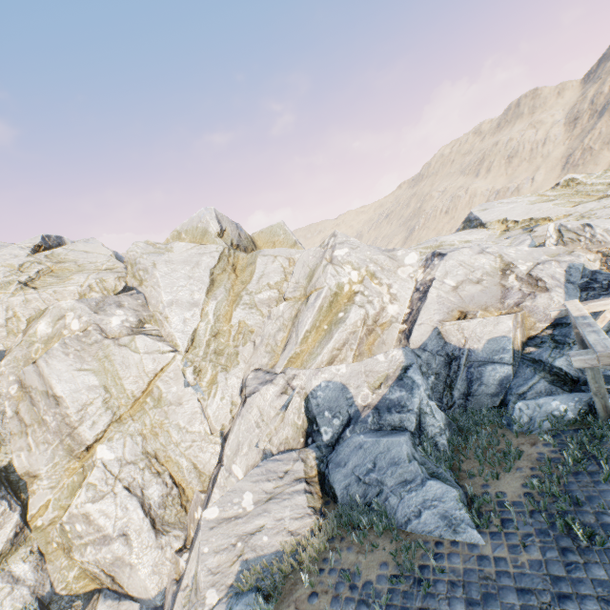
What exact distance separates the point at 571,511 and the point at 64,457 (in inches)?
750

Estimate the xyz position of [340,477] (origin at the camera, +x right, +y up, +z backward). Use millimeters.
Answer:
(955, -4622, -8148)

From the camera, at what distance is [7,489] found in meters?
14.1

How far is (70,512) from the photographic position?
44.2 ft

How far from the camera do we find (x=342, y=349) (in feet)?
41.0

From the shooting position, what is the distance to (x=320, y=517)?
748cm

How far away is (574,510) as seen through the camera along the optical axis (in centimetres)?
559

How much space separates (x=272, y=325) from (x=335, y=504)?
30.4 feet

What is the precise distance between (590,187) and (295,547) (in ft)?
81.9

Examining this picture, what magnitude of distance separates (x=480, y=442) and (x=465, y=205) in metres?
79.6

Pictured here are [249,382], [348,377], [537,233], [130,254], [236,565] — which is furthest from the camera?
[130,254]

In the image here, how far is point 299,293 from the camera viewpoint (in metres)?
15.8

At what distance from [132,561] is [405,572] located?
12.7m

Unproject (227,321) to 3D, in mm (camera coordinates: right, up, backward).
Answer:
(-4401, -945, -17281)

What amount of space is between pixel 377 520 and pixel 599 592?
3427mm

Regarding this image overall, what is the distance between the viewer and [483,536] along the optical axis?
570 centimetres

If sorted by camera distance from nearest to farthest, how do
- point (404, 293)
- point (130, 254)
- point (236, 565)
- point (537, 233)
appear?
point (236, 565)
point (404, 293)
point (537, 233)
point (130, 254)

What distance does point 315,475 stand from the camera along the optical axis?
8828 mm

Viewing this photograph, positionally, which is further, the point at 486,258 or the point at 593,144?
the point at 593,144

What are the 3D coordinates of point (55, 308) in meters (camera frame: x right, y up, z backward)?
(-13.80, -0.18, -16.89)

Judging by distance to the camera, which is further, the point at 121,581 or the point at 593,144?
the point at 593,144

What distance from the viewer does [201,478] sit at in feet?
45.3

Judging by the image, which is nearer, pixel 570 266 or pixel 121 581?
pixel 570 266
